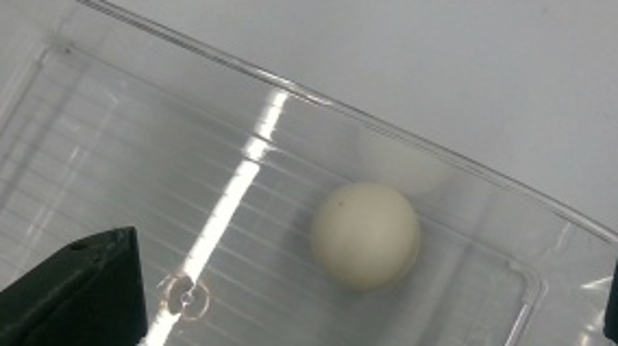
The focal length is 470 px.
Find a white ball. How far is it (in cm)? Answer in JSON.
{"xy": [366, 223], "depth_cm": 17.2}
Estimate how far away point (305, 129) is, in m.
0.215
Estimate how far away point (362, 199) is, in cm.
17.6
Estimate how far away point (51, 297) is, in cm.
6.3
